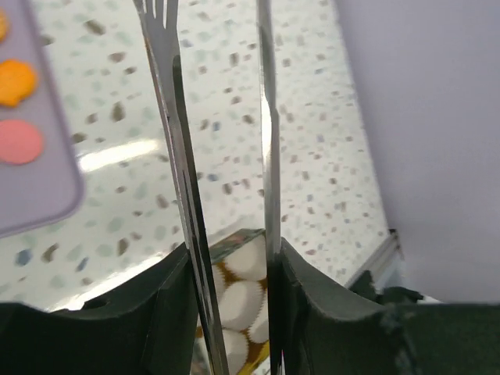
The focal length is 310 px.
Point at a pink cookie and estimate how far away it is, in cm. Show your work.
Location: (21, 141)
Edges: (21, 120), (21, 163)
Apparent size = 163 - 120 = 43 px
Actual size: about 4.3 cm
Depth = focal length * actual size / apparent size = 310 * 4.3 / 43 = 31.0 cm
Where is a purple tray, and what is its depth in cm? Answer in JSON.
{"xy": [41, 191], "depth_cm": 30.8}
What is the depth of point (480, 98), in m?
0.64
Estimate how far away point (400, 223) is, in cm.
85.6
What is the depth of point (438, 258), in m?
0.81
